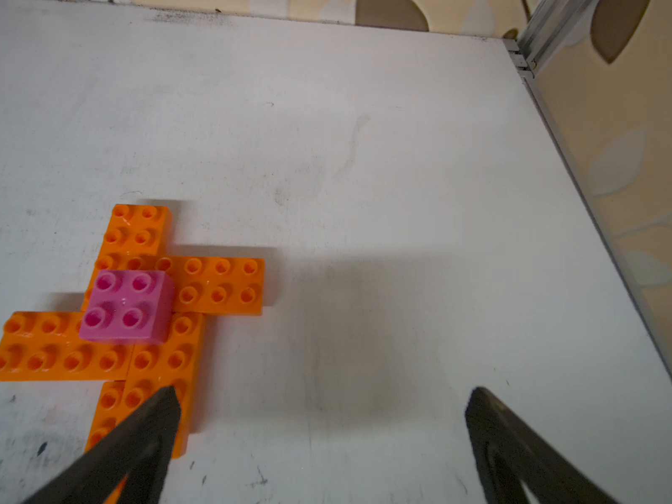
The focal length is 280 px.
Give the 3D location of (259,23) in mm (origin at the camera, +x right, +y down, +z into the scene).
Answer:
(-90, -249, 321)

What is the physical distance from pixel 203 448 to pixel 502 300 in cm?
21.9

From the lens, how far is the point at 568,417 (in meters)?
0.192

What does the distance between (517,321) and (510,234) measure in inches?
2.84

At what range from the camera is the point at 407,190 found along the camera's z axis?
0.246 metres

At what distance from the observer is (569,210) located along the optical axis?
0.277m

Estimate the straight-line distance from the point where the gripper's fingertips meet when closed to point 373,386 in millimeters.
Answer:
93

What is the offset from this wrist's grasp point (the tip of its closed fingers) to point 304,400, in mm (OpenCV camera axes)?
(-16, 34, 75)

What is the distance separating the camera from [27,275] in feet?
0.559

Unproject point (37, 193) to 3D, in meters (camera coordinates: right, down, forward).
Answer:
(-0.216, -0.039, 0.193)

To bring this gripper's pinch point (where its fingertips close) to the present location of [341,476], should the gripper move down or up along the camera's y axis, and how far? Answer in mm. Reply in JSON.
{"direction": "down", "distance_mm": 67}

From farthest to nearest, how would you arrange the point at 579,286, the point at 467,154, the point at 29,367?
the point at 467,154 → the point at 579,286 → the point at 29,367

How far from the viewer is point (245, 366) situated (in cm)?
17.3

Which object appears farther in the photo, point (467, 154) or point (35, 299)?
point (467, 154)

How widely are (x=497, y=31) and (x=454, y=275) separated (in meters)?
0.345

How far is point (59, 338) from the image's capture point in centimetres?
14.4

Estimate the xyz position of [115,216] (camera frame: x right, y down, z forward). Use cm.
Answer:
(-14.1, -2.1, 17.3)

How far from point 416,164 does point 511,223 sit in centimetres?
9.5

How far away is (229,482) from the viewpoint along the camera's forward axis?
150mm

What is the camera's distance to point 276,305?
0.623ft

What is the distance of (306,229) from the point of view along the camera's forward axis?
0.708ft

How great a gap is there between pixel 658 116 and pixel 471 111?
141 mm

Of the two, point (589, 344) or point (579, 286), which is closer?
point (589, 344)

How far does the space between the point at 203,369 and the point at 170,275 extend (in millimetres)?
56

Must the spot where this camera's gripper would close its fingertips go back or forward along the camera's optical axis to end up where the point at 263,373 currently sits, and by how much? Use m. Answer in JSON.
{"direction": "forward", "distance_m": 0.077}

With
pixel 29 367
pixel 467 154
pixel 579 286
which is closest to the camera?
pixel 29 367
